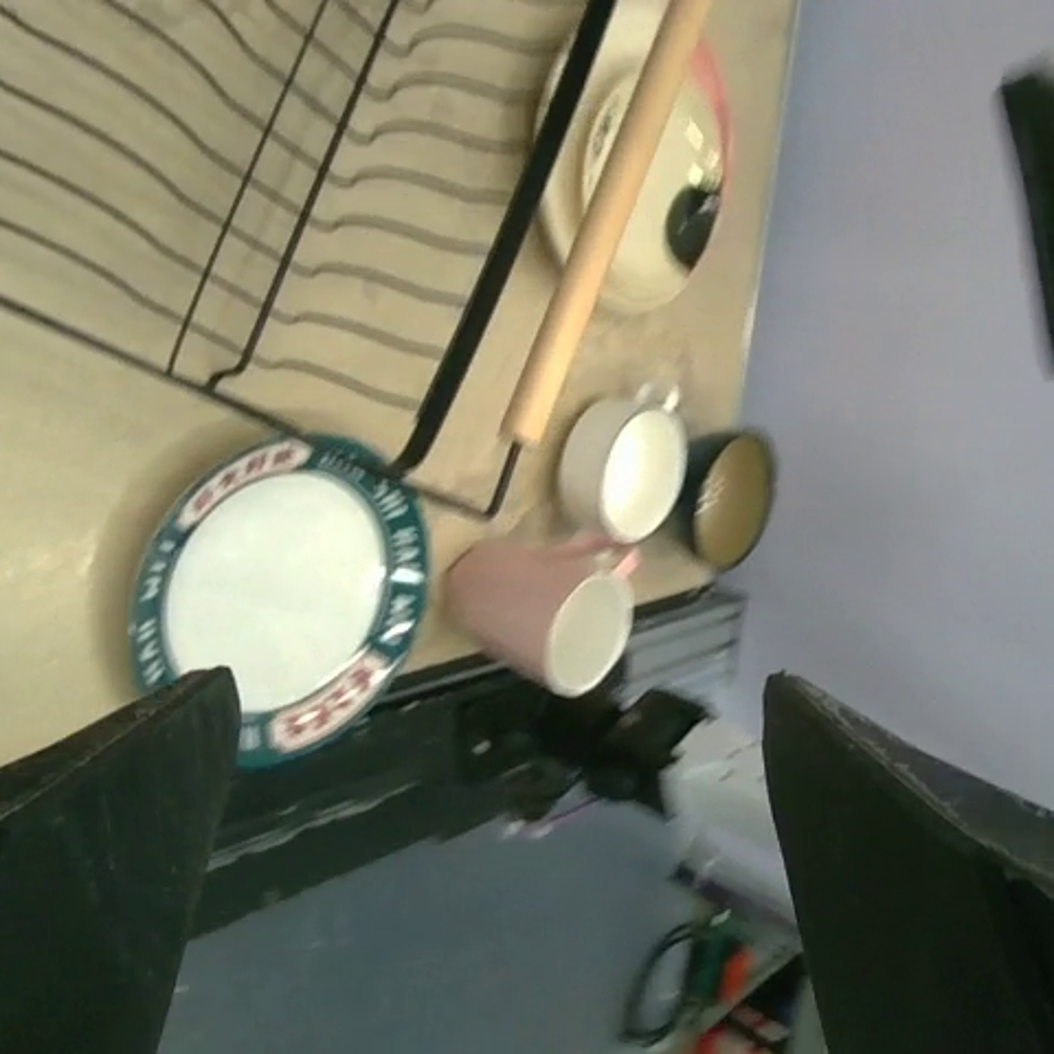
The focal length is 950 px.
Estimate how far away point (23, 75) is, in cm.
39.8
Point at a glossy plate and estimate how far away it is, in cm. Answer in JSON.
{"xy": [282, 576], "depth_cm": 55.8}
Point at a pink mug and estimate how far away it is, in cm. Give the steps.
Location: (541, 598)
Opposite edges: (453, 617), (631, 617)
Size in the image = 631 − 453 = 178 px
Physical size ≈ 12.1 cm
Distance from the camera = focal length × physical size ÷ size in the image = 950 × 12.1 ÷ 178 = 64.6 cm
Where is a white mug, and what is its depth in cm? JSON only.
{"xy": [624, 449], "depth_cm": 69.9}
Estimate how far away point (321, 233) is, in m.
0.53
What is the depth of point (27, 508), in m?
0.45
